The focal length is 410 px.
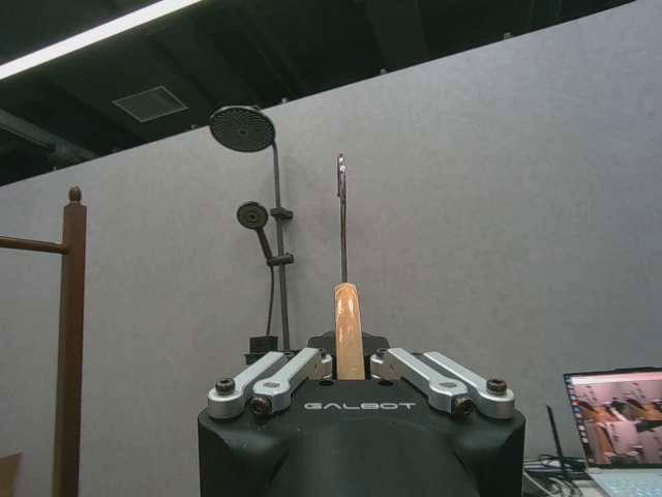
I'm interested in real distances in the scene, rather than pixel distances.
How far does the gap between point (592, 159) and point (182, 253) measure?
1654 mm

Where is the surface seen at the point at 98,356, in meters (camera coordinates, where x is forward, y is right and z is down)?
(1.883, -1.064, 0.497)

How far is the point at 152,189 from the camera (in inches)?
77.51

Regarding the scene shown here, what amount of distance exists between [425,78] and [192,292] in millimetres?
1324

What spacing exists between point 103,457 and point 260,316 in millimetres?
966

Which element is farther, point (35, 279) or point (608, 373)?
point (35, 279)

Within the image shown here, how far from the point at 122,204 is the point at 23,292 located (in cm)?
75.2

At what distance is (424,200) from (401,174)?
14.0 cm

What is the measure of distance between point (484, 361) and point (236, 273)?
102.3 centimetres

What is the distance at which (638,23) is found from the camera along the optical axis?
4.535 feet

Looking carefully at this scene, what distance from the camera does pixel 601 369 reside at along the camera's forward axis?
1.23 metres

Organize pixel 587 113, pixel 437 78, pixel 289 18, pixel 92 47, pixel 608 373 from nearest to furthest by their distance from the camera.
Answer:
pixel 608 373 < pixel 587 113 < pixel 437 78 < pixel 92 47 < pixel 289 18

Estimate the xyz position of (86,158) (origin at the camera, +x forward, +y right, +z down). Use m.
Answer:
(4.695, -2.798, -1.074)

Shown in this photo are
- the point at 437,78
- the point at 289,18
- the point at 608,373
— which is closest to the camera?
the point at 608,373

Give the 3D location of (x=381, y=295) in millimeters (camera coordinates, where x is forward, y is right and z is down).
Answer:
(1504, 205, 166)

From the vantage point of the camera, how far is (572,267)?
131.1 centimetres

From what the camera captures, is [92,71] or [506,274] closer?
[506,274]

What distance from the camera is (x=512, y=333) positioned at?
1333 mm

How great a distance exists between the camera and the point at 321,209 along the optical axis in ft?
5.41

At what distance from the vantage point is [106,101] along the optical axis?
4324 mm

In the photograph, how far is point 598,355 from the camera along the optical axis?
1243 millimetres

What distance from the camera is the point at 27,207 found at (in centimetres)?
224.9

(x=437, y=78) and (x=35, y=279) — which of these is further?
(x=35, y=279)
